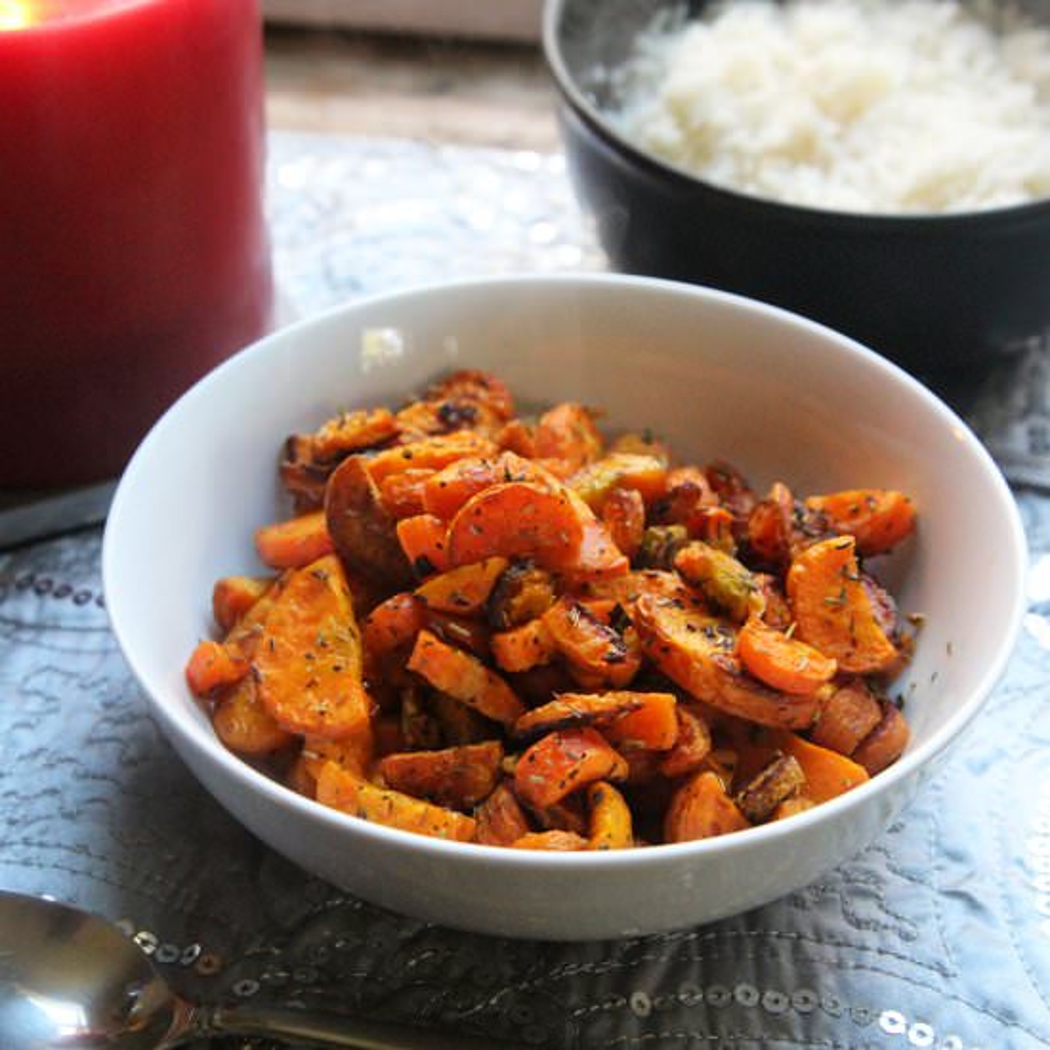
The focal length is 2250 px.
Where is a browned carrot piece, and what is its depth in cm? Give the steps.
Pixel: (713, 665)
Edges: (634, 609), (804, 726)
Span in the image = √((804 − 634)² + (726 − 609)²) = 206 px
Physical span ≈ 3.8 cm
Depth = focal length × physical span ÷ span in the image = 2250 × 3.8 ÷ 206 = 41.5 cm
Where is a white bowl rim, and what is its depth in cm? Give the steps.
Pixel: (583, 860)
Edges: (109, 608), (1018, 608)
Span in the image = 1018 − 109 = 909 px
Physical span ≈ 15.3 cm
Depth = focal length × physical span ÷ span in the image = 2250 × 15.3 ÷ 909 = 37.9 cm
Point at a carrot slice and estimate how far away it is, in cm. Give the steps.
Pixel: (314, 655)
Edges: (310, 566), (315, 734)
Span in the image = √((315 − 310)² + (734 − 566)²) = 168 px
Physical span ≈ 3.1 cm
Depth = focal length × physical span ÷ span in the image = 2250 × 3.1 ÷ 168 = 41.5 cm
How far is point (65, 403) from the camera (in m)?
0.512
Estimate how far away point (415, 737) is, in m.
0.418
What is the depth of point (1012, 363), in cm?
57.4
